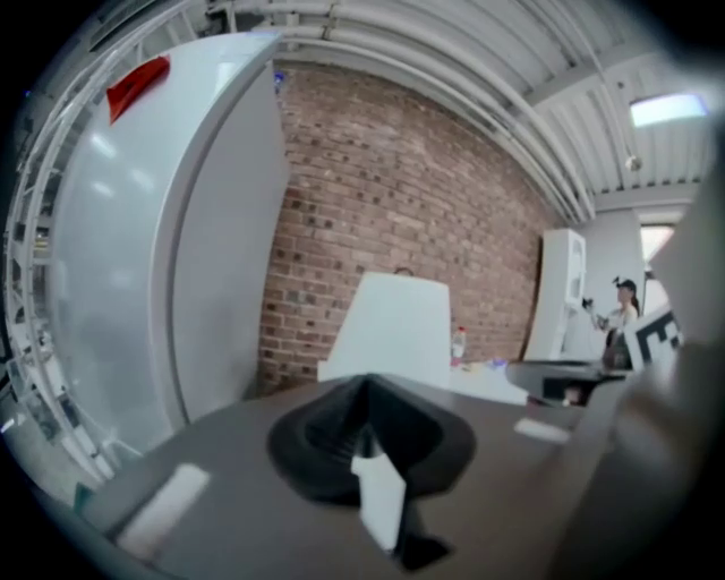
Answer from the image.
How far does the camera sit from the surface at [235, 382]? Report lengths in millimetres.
389 millimetres
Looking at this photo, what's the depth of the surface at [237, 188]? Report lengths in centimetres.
26.4 centimetres
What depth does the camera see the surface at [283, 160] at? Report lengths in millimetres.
468 millimetres
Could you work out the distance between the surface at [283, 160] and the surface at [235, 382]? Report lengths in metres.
0.722 metres
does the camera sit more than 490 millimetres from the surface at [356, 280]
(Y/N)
Y
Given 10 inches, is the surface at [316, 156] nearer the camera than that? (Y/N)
N
